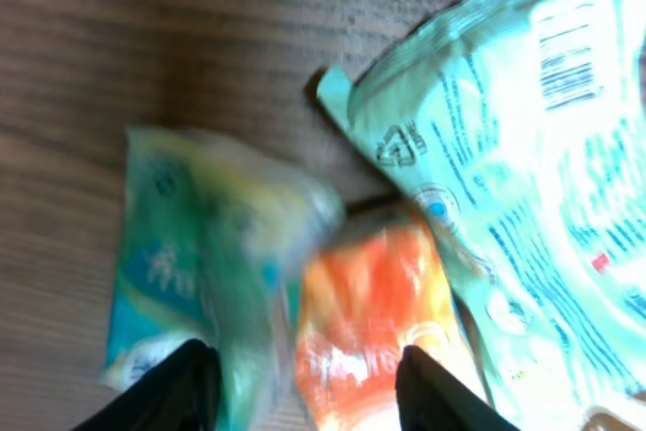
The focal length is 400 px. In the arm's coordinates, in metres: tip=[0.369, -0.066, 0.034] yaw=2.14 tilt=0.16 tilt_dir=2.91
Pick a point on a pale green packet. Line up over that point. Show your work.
Pale green packet: at (491, 114)
Spot straight below the gripper: (295, 338)
Gap right in the picture: about 0.047 m
Gap up in the picture: about 0.057 m
Picture right, in the arm's axes = (cos(yaw), sin(yaw)) = (cos(2.14), sin(2.14)) = (-0.539, 0.842)
Picture up, in the arm's axes = (-sin(yaw), cos(yaw)) = (-0.842, -0.539)
Move = gap right * picture right + gap up * picture up = 0.047 * (-0.539, 0.842) + 0.057 * (-0.842, -0.539) = (-0.073, 0.009) m
New position = tip + move = (0.369, -0.066) + (-0.073, 0.009) = (0.296, -0.057) m
Length of the move = sqrt((-0.073)^2 + 0.009^2) = 0.074 m
Lined up already (within 0.02 m)? 0.074 >= 0.02, so no
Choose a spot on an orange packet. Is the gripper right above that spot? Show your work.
Orange packet: at (377, 308)
Spot straight below the gripper: (295, 338)
Gap right in the picture: about 0.022 m
Gap up in the picture: about 0.006 m
Picture right, in the arm's axes = (cos(yaw), sin(yaw)) = (cos(2.14), sin(2.14)) = (-0.539, 0.842)
Picture up, in the arm's axes = (-sin(yaw), cos(yaw)) = (-0.842, -0.539)
Move = gap right * picture right + gap up * picture up = 0.022 * (-0.539, 0.842) + 0.006 * (-0.842, -0.539) = (-0.017, 0.015) m
New position = tip + move = (0.369, -0.066) + (-0.017, 0.015) = (0.352, -0.051) m
Length of the move = sqrt((-0.017)^2 + 0.015^2) = 0.023 m
Lined up (within 0.02 m)? 0.023 >= 0.02, so no
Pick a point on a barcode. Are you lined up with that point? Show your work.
Barcode: at (568, 81)
Spot straight below the gripper: (295, 338)
Gap right in the picture: about 0.066 m
Gap up in the picture: about 0.064 m
Picture right, in the arm's axes = (cos(yaw), sin(yaw)) = (cos(2.14), sin(2.14)) = (-0.539, 0.842)
Picture up, in the arm's axes = (-sin(yaw), cos(yaw)) = (-0.842, -0.539)
Move = gap right * picture right + gap up * picture up = 0.066 * (-0.539, 0.842) + 0.064 * (-0.842, -0.539) = (-0.089, 0.021) m
New position = tip + move = (0.369, -0.066) + (-0.089, 0.021) = (0.280, -0.045) m
Length of the move = sqrt((-0.089)^2 + 0.021^2) = 0.091 m
Lined up (within 0.02 m)? 0.091 >= 0.02, so no
